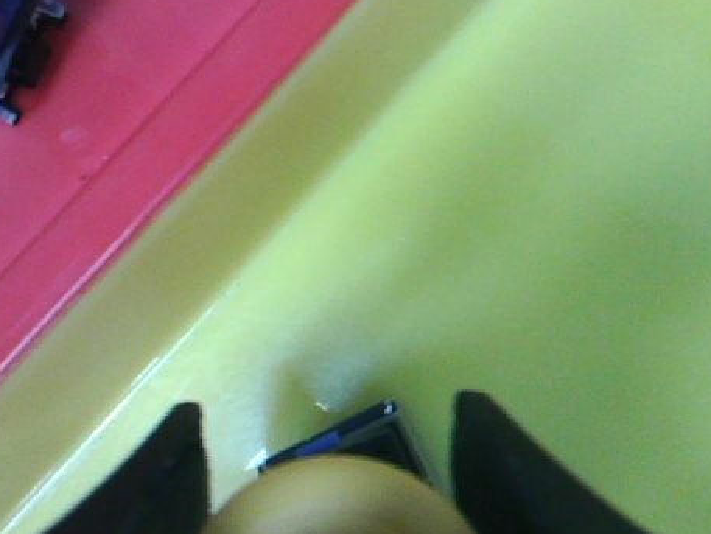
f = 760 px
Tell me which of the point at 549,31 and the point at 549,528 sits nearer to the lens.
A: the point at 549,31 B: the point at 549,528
B
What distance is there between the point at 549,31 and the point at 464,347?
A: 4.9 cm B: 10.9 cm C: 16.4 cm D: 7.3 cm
D
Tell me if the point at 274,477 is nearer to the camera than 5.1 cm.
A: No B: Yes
A
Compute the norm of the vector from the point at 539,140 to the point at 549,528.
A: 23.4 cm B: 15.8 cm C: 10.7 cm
C
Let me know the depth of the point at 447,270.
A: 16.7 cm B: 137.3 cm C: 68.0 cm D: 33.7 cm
A
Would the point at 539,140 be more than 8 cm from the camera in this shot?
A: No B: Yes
B
